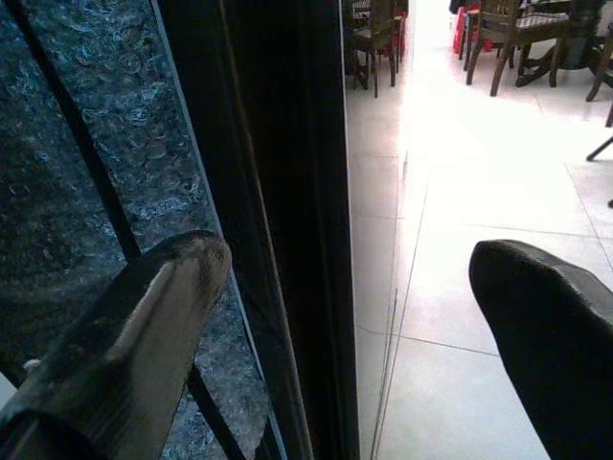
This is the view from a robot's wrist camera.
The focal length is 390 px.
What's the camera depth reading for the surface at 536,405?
76 mm

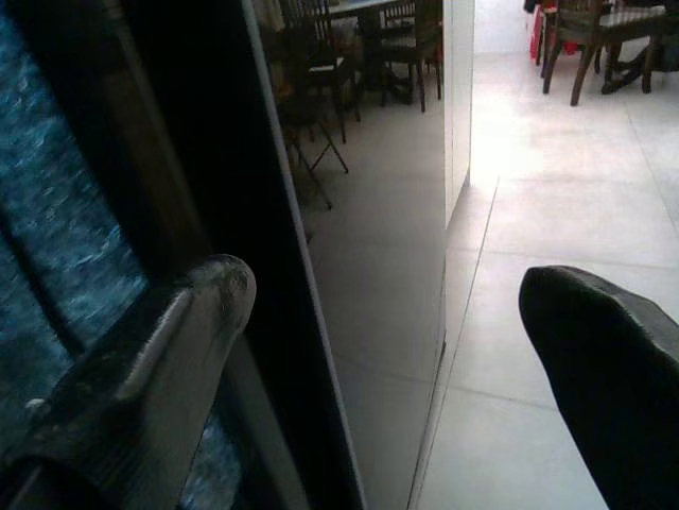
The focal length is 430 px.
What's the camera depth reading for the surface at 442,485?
815 mm

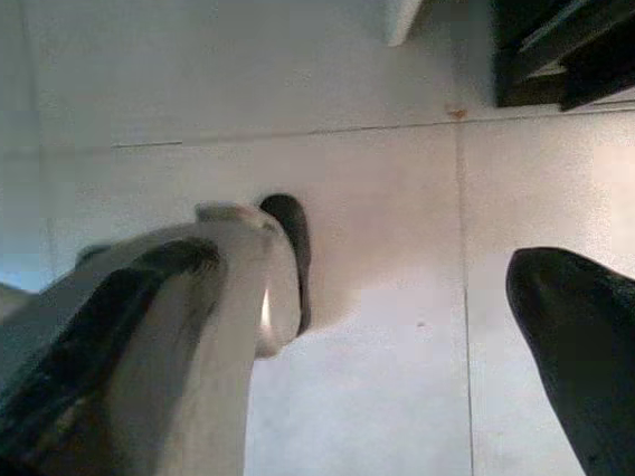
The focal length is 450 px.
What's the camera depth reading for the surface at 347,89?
579 mm

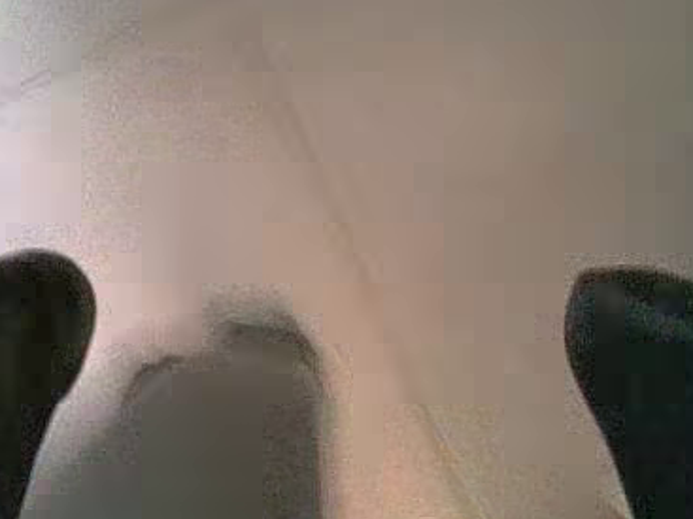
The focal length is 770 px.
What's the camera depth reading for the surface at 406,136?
588 mm

